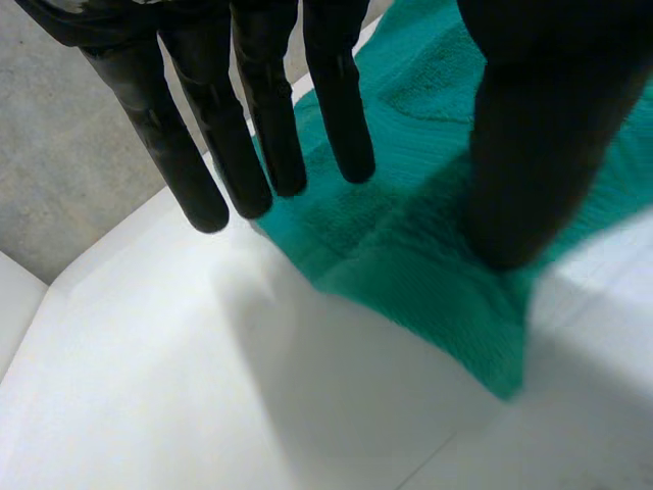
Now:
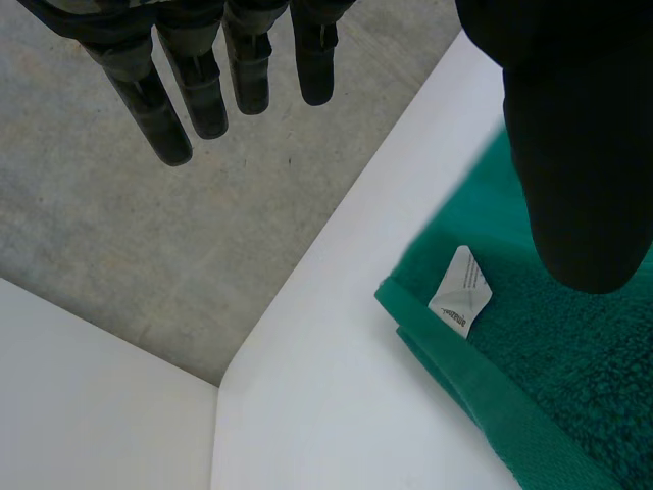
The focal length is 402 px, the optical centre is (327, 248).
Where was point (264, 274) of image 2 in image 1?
[141, 172]
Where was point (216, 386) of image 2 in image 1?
[47, 284]
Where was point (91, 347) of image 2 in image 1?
out of view
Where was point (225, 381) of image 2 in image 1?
[60, 280]
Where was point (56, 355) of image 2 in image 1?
out of view
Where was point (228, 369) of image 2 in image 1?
[67, 267]
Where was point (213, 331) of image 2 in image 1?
[60, 220]
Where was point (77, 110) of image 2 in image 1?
out of view
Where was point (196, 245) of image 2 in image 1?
[63, 111]
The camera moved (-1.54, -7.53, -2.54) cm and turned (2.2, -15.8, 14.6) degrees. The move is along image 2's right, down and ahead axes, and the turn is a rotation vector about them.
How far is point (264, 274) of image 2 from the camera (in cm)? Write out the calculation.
In image 1: (141, 172)
Lens distortion: small
With the camera's turn undone = (141, 172) rotated by (-2.2, 15.8, -14.6) degrees = (253, 225)
Parallax in y = 225 - 274 = -49 px
Pixels from centre = 225 - 248 = -23 px
Depth = (focal length × move down - pixels from centre × move ahead) / parallax = (402 × (-7.53) - (-23) × (-2.54)) / (-49) = (-3027.06 - 58.42) / (-49) = -3085.48 / (-49) = 63.0 cm
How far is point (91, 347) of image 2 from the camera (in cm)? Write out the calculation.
In image 1: out of view, so can't triangulate
Depth ≈ 52.6 cm
